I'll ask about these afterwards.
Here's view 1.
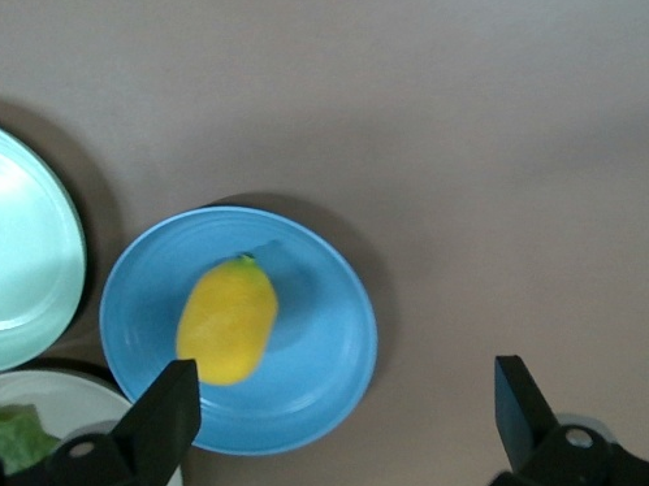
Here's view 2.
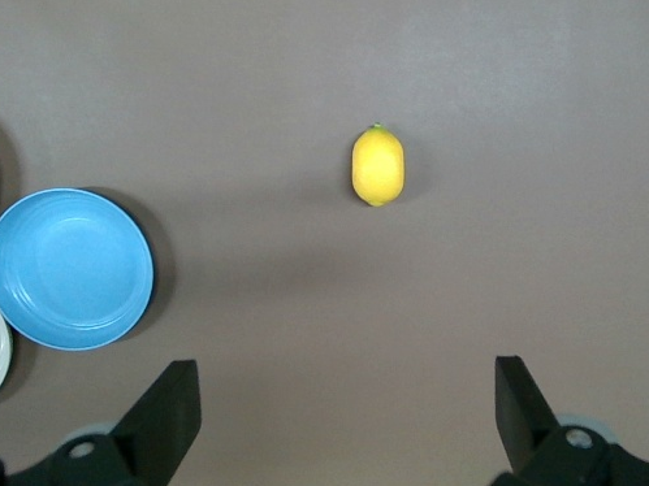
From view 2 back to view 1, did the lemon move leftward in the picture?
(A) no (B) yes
B
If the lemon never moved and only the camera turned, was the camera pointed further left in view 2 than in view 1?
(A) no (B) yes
B
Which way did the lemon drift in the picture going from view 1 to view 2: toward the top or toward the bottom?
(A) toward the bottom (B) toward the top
B
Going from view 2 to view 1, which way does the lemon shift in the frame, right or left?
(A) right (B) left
B
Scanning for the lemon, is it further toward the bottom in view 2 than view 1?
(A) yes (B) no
B
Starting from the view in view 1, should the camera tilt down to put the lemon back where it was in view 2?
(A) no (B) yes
B
